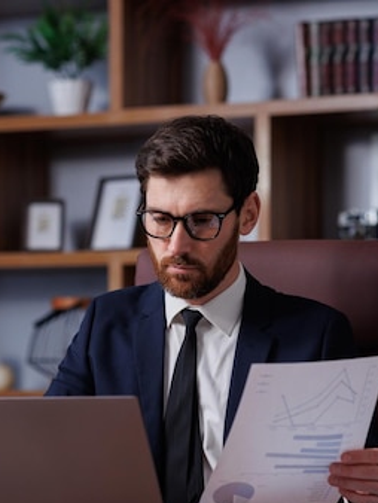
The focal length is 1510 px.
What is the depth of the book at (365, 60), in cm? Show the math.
Opposite edges: (365, 18), (365, 93)
Actual span ≈ 18.1 cm
Span in pixels = 93 - 18 = 75 px
Depth = focal length * actual span / span in pixels = 1510 * 18.1 / 75 = 364.4 cm
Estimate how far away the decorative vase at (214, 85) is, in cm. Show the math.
Opposite edges: (214, 60), (214, 104)
Actual span ≈ 11.2 cm
Span in pixels = 104 - 60 = 44 px
Depth = focal length * actual span / span in pixels = 1510 * 11.2 / 44 = 384.4 cm
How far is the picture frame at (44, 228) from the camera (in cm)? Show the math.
Opposite edges: (44, 200), (44, 250)
Actual span ≈ 13.5 cm
Span in pixels = 250 - 200 = 50 px
Depth = focal length * actual span / span in pixels = 1510 * 13.5 / 50 = 407.7 cm
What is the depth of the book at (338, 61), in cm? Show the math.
Opposite edges: (339, 20), (338, 94)
Actual span ≈ 18.1 cm
Span in pixels = sqrt((339 - 338)^2 + (94 - 20)^2) = 74 px
Depth = focal length * actual span / span in pixels = 1510 * 18.1 / 74 = 369.3 cm
